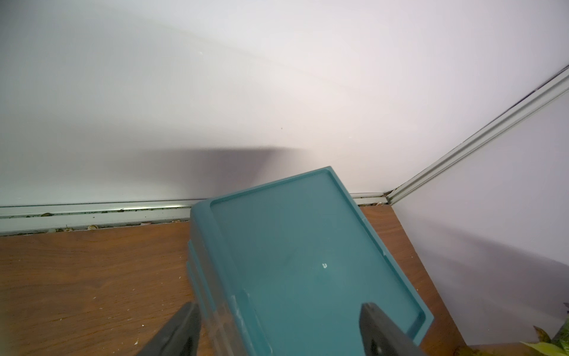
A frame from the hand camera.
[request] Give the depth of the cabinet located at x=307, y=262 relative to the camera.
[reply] Depth: 7.4in.
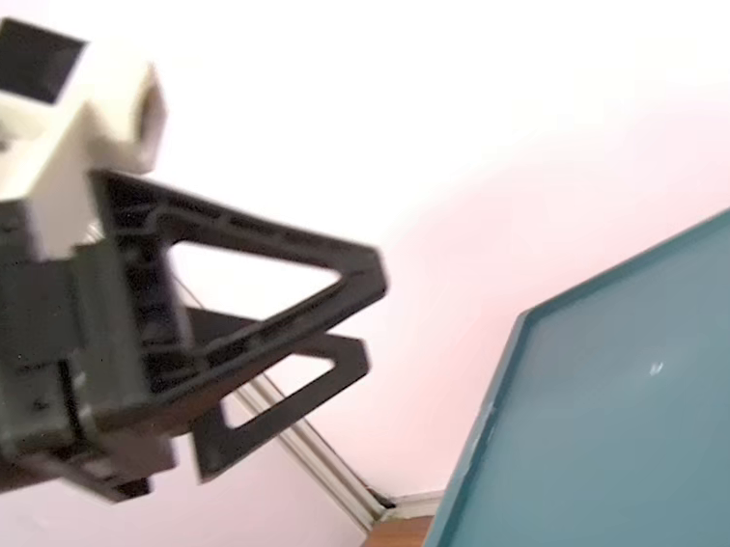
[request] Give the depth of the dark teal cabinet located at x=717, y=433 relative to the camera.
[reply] Depth: 6.6in.
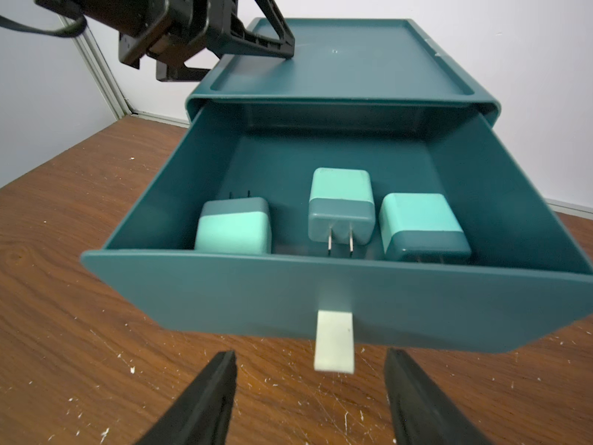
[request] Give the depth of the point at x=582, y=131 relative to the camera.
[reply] Depth: 13.7in.
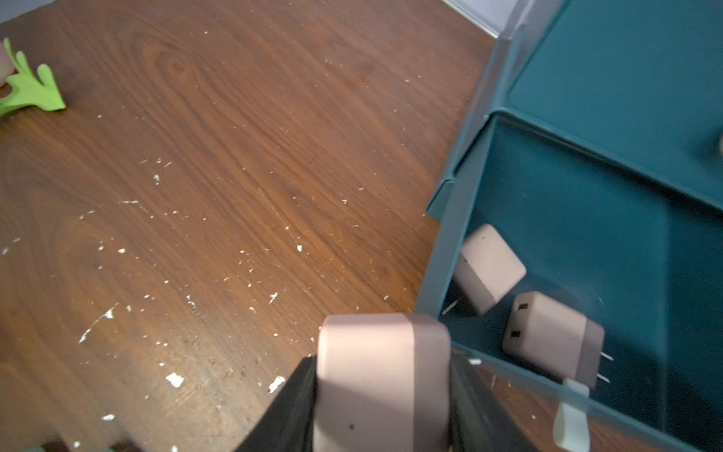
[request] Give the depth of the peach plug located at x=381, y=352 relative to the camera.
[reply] Depth: 3.1in.
